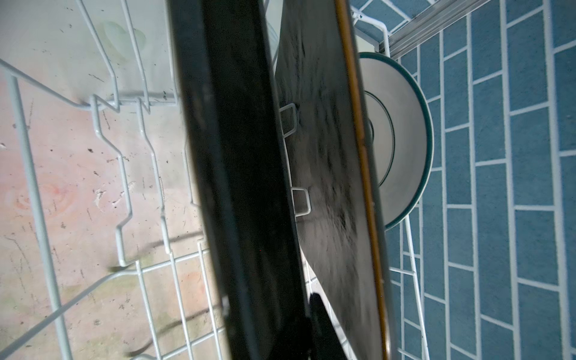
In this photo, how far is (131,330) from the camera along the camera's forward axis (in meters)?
0.200

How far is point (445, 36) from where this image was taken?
37.4 cm

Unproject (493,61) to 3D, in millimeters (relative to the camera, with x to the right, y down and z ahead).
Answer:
(310, -186, 315)

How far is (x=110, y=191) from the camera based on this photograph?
196 millimetres

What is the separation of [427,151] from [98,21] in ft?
1.056

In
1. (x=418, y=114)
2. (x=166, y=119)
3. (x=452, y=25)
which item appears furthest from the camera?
(x=452, y=25)

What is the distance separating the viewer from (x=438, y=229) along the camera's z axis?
36.5 centimetres

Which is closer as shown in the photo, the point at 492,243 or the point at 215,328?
the point at 215,328

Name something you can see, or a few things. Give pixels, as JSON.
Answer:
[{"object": "black plate", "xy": [327, 187]}]

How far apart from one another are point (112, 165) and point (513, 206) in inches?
19.56

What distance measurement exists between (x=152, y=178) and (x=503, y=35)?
0.518m

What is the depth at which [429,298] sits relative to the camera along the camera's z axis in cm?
37.1

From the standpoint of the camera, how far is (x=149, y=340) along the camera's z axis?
20.6cm

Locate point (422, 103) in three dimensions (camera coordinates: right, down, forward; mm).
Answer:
(101, -62, 158)

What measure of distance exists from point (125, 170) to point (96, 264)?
0.282ft

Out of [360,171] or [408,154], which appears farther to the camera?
[408,154]

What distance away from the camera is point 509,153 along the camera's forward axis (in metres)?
0.293

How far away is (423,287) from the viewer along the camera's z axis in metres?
0.380
